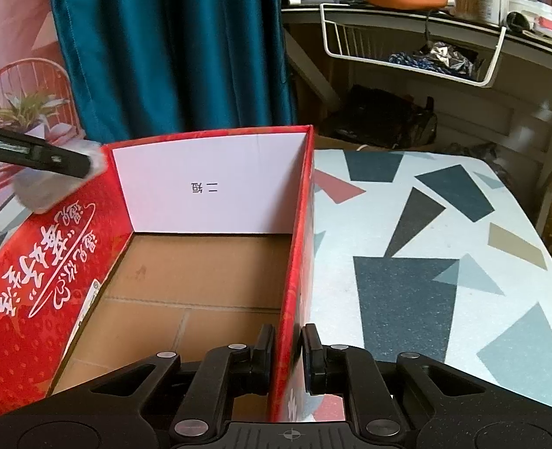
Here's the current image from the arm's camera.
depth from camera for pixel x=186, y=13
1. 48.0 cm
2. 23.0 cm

1

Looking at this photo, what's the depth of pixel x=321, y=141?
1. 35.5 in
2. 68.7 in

1

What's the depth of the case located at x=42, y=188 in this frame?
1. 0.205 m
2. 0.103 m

1

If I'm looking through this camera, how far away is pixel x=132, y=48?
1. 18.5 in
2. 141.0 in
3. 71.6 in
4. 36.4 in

1

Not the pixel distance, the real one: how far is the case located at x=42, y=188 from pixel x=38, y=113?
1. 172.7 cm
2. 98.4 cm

2

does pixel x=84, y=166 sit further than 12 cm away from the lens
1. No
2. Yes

2

